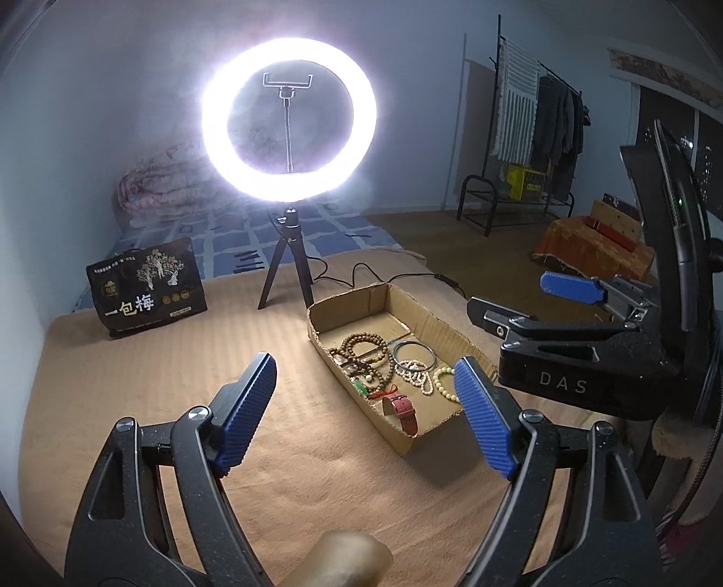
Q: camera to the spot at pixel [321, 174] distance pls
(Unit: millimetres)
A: Close to 407 millimetres.
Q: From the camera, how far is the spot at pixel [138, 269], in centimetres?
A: Looks like 38.3 centimetres.
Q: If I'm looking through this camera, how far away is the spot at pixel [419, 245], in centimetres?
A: Somewhere near 159.2 centimetres.
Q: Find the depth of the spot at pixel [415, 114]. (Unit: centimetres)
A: It's roughly 167.6 centimetres from the lens.
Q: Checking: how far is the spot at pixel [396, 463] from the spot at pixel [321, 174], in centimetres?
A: Around 41.8 centimetres, point to point.
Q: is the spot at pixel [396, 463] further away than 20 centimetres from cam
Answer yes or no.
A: yes
